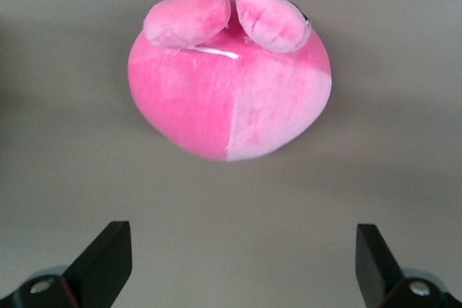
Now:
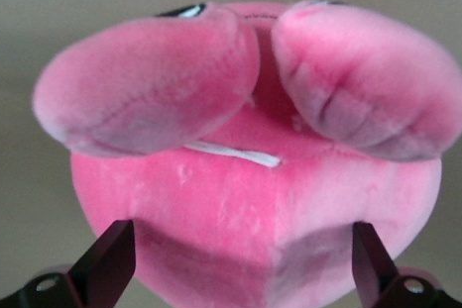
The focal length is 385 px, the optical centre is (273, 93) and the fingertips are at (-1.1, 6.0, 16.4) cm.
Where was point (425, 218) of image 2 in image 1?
[320, 104]
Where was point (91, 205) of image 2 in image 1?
[144, 87]
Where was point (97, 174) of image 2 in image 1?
[149, 70]
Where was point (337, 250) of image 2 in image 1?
[266, 107]
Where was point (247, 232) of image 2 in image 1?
[224, 88]
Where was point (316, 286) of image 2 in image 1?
[256, 127]
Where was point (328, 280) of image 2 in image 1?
[262, 126]
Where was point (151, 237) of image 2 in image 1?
[177, 99]
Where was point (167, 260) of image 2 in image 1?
[186, 111]
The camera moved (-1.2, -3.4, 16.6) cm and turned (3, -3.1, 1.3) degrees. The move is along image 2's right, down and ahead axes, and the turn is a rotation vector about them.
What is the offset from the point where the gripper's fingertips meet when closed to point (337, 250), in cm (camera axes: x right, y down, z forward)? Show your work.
Match in image 1: (266, 107)
Lens distortion: small
Without the rotation = (266, 107) rotated by (-3, 3.1, -1.3) degrees = (287, 127)
Parallax in y = 127 - 250 = -123 px
Pixels from centre = 127 - 93 = 34 px
Depth = (focal length * move down - pixels from centre * move ahead) / parallax = (385 * (-3.4) - 34 * 16.6) / (-123) = (-1309 - 564.4) / (-123) = -1873.4 / (-123) = 15.2 cm
Right of the camera = (x - centre x) * depth / focal length = (337 - 273) * 15.2 / 385 = 2.5 cm
Down from the camera = (y - centre y) * depth / focal length = (250 - 93) * 15.2 / 385 = 6.2 cm
Offset = (right, down, depth) - fingertips = (2.5, 6.2, 15.2) - (-1.1, 6.0, 16.4) = (3.6, 0.2, -1.2) cm
Is that point where the fingertips would close? maybe
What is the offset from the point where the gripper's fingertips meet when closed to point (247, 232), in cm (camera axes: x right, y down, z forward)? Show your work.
Match in image 1: (224, 88)
Lens distortion: small
Without the rotation = (224, 88) rotated by (-3, 3.1, -1.3) degrees = (245, 109)
Parallax in y = 109 - 232 = -123 px
Pixels from centre = 109 - 93 = 16 px
Depth = (focal length * move down - pixels from centre * move ahead) / parallax = (385 * (-3.4) - 16 * 16.6) / (-123) = (-1309 - 265.6) / (-123) = -1574.6 / (-123) = 12.8 cm
Right of the camera = (x - centre x) * depth / focal length = (247 - 273) * 12.8 / 385 = -0.9 cm
Down from the camera = (y - centre y) * depth / focal length = (232 - 93) * 12.8 / 385 = 4.6 cm
Offset = (right, down, depth) - fingertips = (-0.9, 4.6, 12.8) - (-1.1, 6.0, 16.4) = (0.2, -1.4, -3.6) cm
Is that point where the fingertips would close? maybe
